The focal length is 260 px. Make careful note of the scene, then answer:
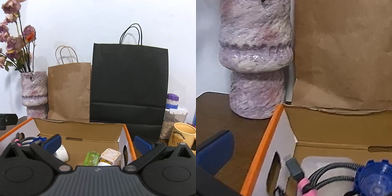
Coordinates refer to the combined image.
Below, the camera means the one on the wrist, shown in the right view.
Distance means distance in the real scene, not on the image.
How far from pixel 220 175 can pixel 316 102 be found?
0.215 m

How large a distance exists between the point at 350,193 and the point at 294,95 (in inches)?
10.51

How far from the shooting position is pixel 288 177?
318mm

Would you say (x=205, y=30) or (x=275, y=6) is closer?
(x=275, y=6)

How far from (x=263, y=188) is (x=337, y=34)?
27.9 cm

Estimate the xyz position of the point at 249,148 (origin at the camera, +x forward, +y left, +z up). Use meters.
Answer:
(0.381, 0.068, -0.076)

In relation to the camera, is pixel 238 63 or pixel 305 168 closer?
pixel 305 168

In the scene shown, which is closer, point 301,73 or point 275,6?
point 275,6

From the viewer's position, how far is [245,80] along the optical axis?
1.415ft

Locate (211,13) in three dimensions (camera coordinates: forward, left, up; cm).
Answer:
(51.9, 18.4, 17.9)

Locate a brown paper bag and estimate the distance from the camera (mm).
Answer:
[352, 38], 404 mm

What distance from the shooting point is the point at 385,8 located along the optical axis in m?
0.376

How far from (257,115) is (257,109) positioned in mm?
13

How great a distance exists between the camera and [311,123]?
1.206ft

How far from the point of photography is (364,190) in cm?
21.8

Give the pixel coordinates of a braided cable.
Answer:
(338, 166)

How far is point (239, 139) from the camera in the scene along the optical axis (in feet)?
1.319

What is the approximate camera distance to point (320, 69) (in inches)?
17.50

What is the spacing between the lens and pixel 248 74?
1.396 ft

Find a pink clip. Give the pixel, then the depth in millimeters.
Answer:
(307,191), 223 millimeters
